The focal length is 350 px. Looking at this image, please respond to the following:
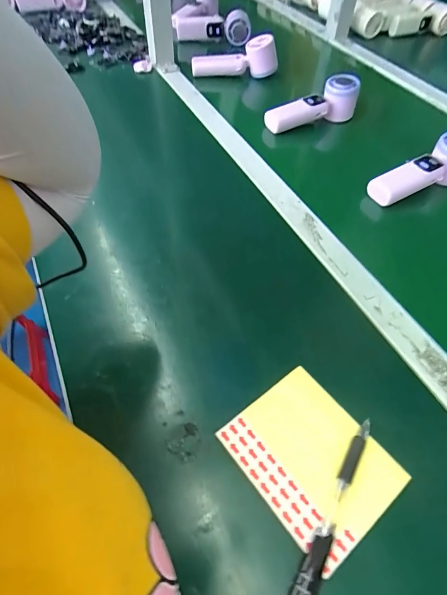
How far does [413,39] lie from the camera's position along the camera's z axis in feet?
2.86

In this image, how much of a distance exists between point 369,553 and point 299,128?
66.7cm

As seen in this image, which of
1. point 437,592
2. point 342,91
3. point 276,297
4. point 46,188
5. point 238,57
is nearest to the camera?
point 46,188

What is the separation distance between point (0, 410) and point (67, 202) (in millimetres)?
133

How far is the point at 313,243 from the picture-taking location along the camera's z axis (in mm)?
432

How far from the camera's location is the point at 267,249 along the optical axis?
2.709 feet

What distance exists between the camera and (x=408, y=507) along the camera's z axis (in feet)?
1.68

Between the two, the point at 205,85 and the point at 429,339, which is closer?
the point at 429,339

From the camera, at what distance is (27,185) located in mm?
204

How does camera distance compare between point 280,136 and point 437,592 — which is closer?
point 437,592

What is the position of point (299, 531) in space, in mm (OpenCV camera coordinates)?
(55, 169, 254)

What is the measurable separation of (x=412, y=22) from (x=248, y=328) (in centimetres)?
86.3

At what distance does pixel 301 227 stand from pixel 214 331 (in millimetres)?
662

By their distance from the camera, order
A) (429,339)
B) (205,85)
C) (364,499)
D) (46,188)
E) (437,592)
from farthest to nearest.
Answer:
(205,85) > (437,592) > (429,339) > (364,499) > (46,188)

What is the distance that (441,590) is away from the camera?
0.46 meters

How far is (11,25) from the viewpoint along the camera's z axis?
16.8 centimetres

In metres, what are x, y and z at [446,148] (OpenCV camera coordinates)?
(0.308, -0.206, 0.486)

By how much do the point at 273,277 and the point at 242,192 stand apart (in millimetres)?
238

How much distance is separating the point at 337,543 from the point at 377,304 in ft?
0.74

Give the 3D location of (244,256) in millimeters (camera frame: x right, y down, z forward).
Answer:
(52, -102, 874)

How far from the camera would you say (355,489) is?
26.6cm

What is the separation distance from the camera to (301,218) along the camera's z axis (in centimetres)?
45.1

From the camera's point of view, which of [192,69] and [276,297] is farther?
[276,297]
